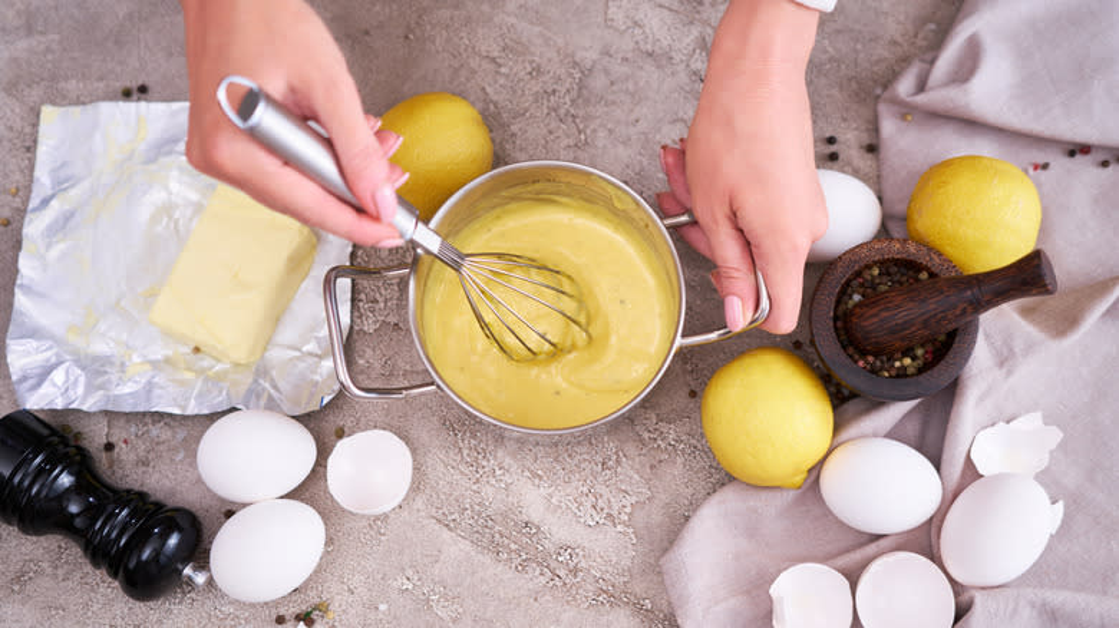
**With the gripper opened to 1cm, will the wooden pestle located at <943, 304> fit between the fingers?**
no

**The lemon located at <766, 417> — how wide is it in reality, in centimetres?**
approximately 5.9cm

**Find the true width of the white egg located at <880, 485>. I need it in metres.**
approximately 0.045m

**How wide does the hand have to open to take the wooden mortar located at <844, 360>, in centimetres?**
approximately 7.8cm

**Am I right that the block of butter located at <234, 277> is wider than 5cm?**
yes

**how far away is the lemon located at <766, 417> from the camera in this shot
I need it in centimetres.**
approximately 43.6cm

